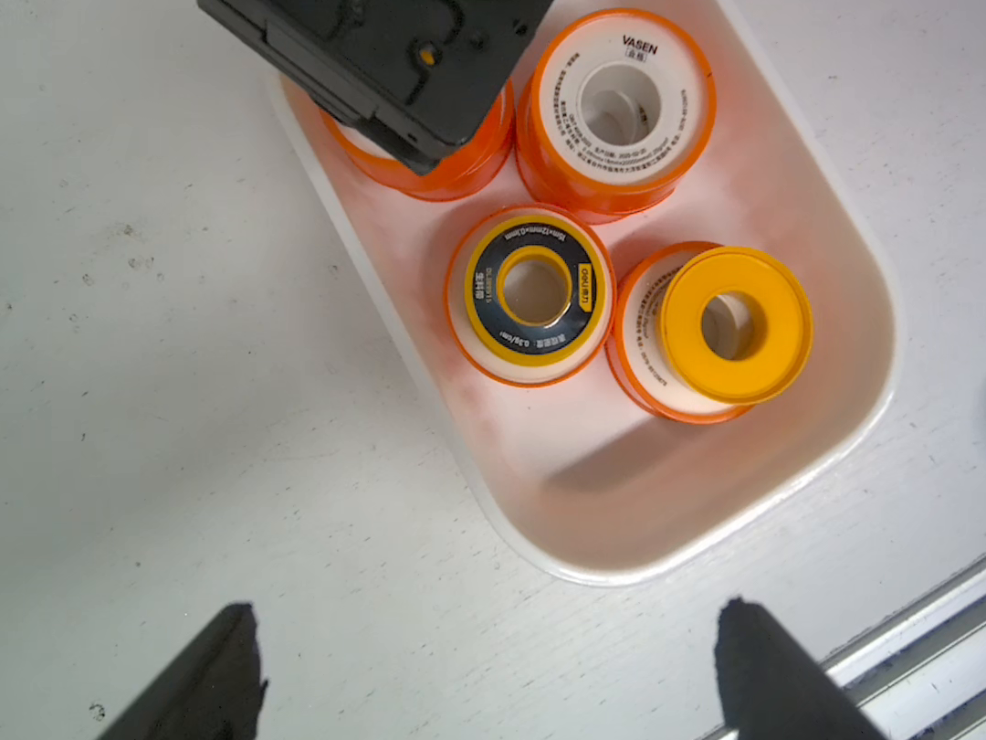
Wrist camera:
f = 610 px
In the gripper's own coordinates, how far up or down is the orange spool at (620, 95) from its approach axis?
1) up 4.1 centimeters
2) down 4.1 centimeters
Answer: 1) up 4.1 centimeters
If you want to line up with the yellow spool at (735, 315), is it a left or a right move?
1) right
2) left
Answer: 1) right
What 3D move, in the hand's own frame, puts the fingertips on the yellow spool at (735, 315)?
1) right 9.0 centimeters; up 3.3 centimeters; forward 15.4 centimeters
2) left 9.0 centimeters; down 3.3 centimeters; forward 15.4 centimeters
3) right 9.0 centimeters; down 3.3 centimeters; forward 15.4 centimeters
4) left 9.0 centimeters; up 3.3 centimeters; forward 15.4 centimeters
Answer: 3) right 9.0 centimeters; down 3.3 centimeters; forward 15.4 centimeters
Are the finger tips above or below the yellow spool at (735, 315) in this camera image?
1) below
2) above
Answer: 1) below
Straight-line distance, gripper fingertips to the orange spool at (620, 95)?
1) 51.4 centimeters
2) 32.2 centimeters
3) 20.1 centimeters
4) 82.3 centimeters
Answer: 3) 20.1 centimeters
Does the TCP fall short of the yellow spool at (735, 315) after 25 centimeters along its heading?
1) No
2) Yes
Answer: 1) No
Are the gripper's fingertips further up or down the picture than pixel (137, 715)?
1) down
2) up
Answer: 2) up
